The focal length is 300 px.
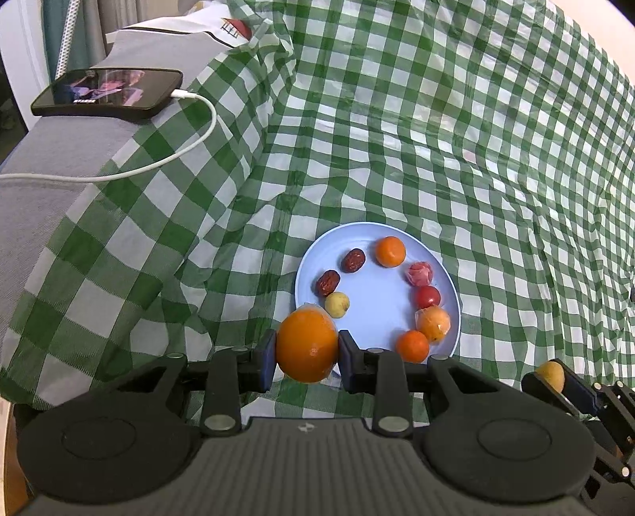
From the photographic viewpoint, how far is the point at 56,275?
135mm

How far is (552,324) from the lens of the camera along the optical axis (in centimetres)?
34.8

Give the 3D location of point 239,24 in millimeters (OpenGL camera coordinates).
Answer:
(-104, 365, -328)

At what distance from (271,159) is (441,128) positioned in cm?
36.4

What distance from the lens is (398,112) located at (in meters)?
0.505

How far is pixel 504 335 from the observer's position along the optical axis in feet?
1.094

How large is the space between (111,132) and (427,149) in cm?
49.7

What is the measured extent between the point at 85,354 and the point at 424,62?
2.105 feet

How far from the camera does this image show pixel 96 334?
14.2 centimetres

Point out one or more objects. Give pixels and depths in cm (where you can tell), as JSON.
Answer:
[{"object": "light-blue plate", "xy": [373, 314], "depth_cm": 31.6}, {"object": "white charging cable", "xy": [191, 147]}, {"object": "green-and-white checked cloth", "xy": [417, 131], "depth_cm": 51.4}, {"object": "phone", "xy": [107, 93], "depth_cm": 18.7}]

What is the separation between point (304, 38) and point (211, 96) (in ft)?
0.982

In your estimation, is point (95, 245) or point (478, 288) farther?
point (478, 288)

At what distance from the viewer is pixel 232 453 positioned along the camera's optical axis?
0.049 m

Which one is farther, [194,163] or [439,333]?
[439,333]

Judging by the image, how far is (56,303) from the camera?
5.10 inches

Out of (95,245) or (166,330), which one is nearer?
(95,245)

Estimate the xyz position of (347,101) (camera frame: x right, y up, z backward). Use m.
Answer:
(0.076, 0.314, -0.503)

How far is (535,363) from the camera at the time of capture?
31.7 cm
